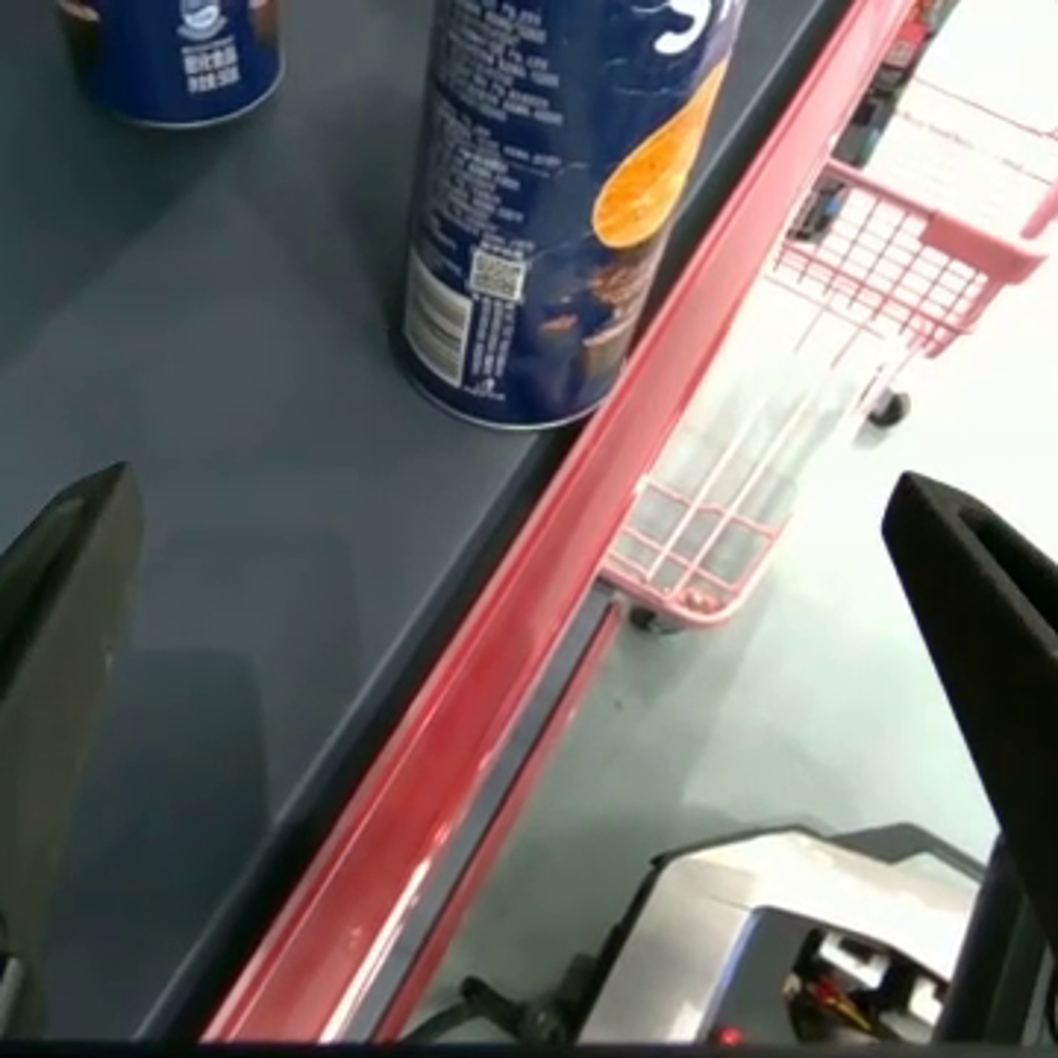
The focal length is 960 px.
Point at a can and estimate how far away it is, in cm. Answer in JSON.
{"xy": [571, 92], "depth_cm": 18.3}
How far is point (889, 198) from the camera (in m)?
0.653
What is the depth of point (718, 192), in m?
0.312
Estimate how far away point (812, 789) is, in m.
1.217
